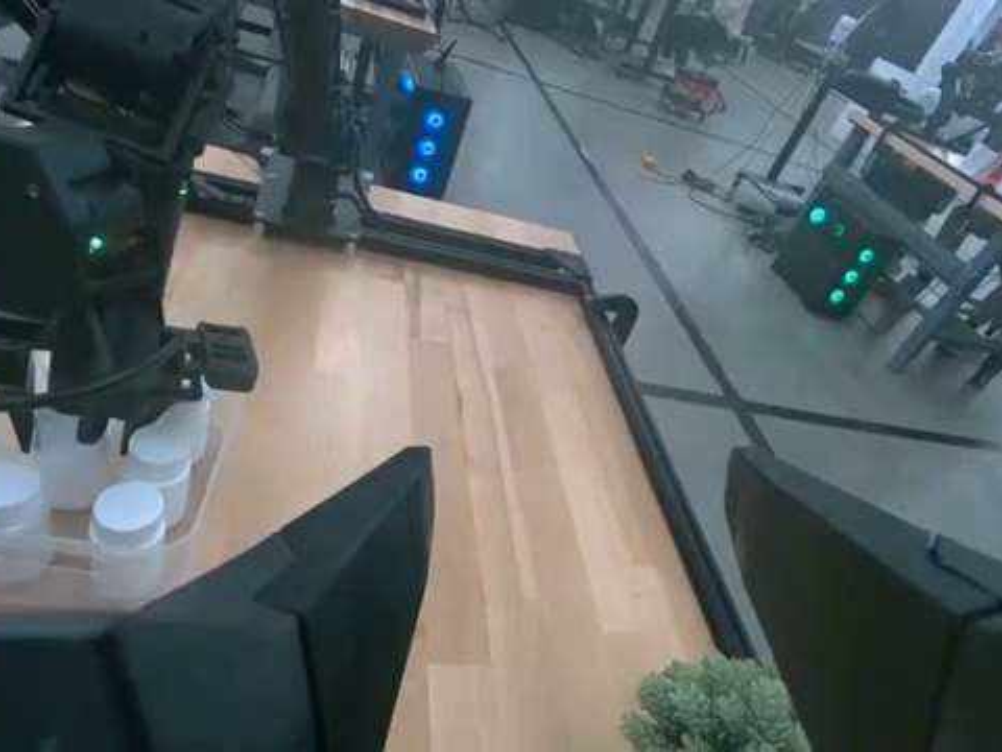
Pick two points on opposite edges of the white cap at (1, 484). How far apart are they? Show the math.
Physical span ≈ 3.7 cm
Opposite edges: (1, 462), (1, 527)
Span in the image = 527 − 462 = 65 px
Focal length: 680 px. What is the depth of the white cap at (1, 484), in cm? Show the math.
Distance = focal length × physical span ÷ span in the image = 680 × 3.7 ÷ 65 = 38.7 cm
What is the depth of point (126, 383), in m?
0.36
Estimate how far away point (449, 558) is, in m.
0.53
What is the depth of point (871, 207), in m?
3.45
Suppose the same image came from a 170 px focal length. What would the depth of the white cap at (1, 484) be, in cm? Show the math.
Distance = focal length × physical span ÷ span in the image = 170 × 3.7 ÷ 65 = 9.7 cm
